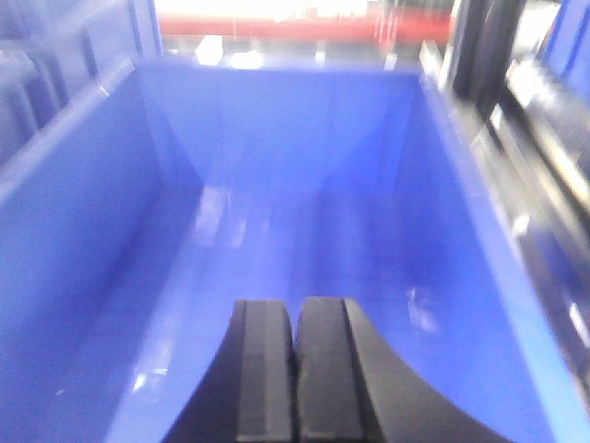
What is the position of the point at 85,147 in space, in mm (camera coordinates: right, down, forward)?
(-190, -53, 419)

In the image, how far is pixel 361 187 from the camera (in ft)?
1.948

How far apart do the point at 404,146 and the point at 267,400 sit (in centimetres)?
49.2

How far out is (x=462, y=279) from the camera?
0.320m

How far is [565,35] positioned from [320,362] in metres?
0.947

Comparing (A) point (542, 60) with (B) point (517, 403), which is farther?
(A) point (542, 60)

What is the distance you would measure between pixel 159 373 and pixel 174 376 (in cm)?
1.4

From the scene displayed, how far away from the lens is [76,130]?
0.406m

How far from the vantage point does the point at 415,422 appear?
68 millimetres

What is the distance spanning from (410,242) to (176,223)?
0.275 m

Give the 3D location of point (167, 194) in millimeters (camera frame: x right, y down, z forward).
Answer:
(-167, -15, 600)

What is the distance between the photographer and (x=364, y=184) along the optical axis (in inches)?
23.23

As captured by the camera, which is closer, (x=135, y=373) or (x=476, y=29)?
(x=135, y=373)

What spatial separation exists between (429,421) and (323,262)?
0.436m

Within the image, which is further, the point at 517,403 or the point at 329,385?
the point at 517,403

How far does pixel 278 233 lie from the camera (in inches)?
21.29

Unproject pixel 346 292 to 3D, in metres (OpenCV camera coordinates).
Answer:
(0.053, 0.089, 0.470)

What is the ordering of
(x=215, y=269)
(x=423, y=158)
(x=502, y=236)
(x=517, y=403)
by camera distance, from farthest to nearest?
1. (x=215, y=269)
2. (x=423, y=158)
3. (x=502, y=236)
4. (x=517, y=403)

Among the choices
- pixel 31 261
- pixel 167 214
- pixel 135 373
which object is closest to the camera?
pixel 31 261

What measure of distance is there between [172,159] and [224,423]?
54.9 cm

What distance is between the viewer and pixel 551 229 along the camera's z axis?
57.0 centimetres

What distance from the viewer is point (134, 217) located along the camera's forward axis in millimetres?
525

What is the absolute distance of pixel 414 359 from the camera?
405mm
